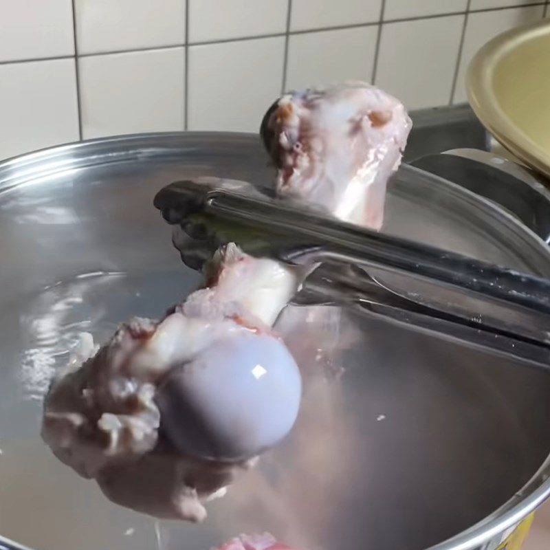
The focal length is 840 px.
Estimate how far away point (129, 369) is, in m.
0.360
